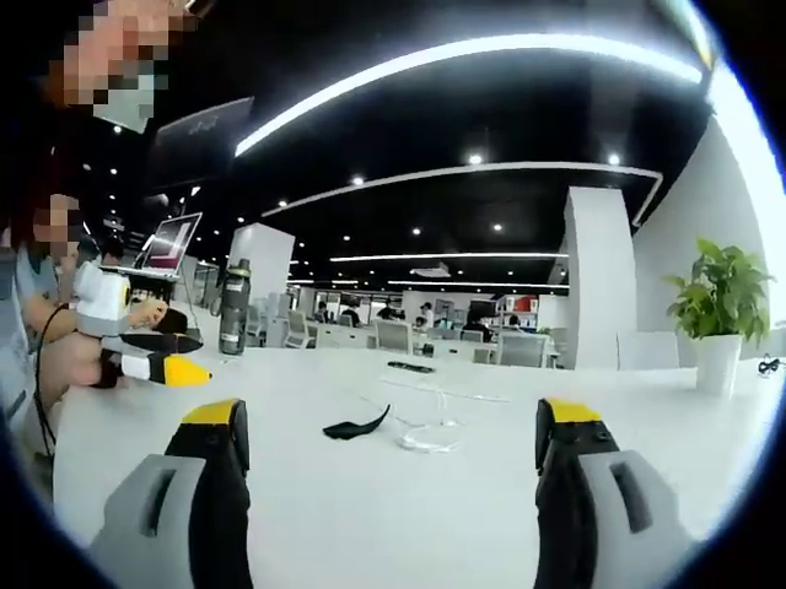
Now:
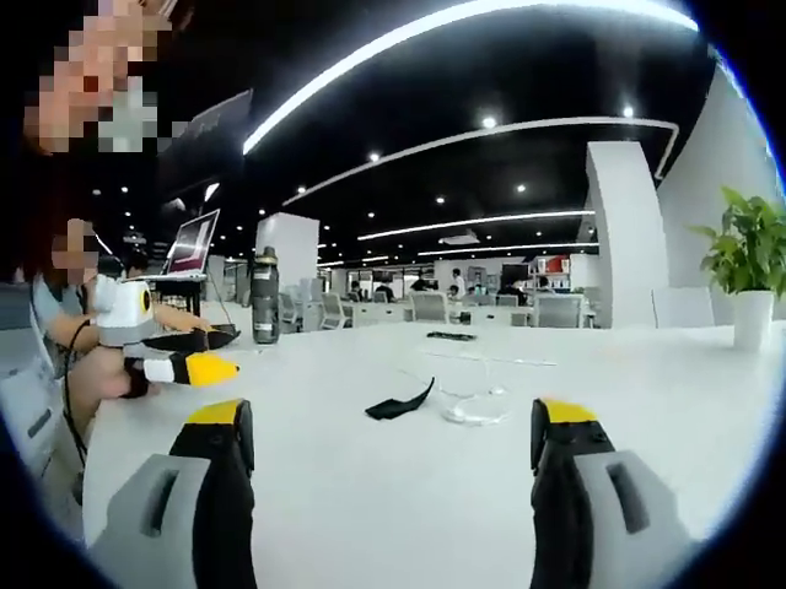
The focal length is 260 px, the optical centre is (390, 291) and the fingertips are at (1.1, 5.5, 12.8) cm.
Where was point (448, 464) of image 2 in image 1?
[397, 485]
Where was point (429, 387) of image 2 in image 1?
[384, 413]
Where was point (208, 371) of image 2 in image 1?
[183, 374]
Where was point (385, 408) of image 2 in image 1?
[341, 429]
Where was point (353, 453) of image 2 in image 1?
[309, 467]
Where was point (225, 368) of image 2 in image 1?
[199, 374]
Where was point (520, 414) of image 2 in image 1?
[470, 444]
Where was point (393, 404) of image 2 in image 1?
[349, 426]
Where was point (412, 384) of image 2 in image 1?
[368, 409]
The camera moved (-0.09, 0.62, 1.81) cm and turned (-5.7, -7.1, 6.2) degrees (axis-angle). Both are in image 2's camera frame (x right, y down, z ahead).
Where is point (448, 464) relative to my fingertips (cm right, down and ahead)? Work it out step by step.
Same point in image 1: (397, 485)
Lens distortion: too large to triangulate
Depth ≈ 15.4 cm
Right of the camera ≈ 4.2 cm
Down from the camera ≈ 12.5 cm
From the fingertips = (right, down, depth) - fingertips = (4.2, 12.5, 15.4) - (1.1, 5.5, 12.8) = (3.1, 7.0, 2.6) cm
Between the fingers? no
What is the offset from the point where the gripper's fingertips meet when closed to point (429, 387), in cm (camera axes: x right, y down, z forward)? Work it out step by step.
Same point in image 1: (384, 413)
Lens distortion: small
With the camera's turn undone = (384, 413) rotated by (5.7, 7.1, -6.2) degrees = (427, 382)
Parallax in y = 382 - 387 = -5 px, too small to triangulate
Depth ≈ 29.3 cm
Right of the camera ≈ 4.6 cm
Down from the camera ≈ 11.4 cm
From the fingertips = (right, down, depth) - fingertips = (4.6, 11.4, 29.3) - (1.1, 5.5, 12.8) = (3.5, 5.9, 16.5) cm
Between the fingers? no
